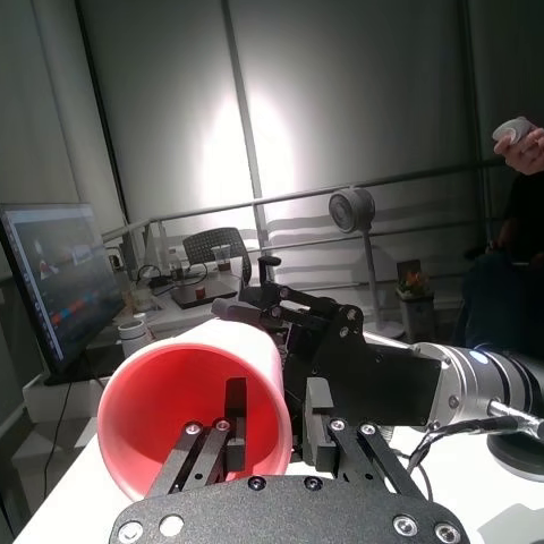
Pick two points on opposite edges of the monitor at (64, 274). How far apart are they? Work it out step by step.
Real span ≈ 35.6 cm
Opposite edges: (38, 204), (90, 341)
Span in pixels = sqrt((90 - 38)^2 + (341 - 204)^2) = 147 px
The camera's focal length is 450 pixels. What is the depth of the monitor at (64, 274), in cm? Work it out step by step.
Depth = focal length * real span / span in pixels = 450 * 35.6 / 147 = 109.0 cm
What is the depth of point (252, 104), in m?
3.084
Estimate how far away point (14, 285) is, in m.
1.204
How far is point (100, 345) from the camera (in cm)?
137.0
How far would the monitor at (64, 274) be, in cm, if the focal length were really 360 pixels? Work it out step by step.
Depth = focal length * real span / span in pixels = 360 * 35.6 / 147 = 87.2 cm
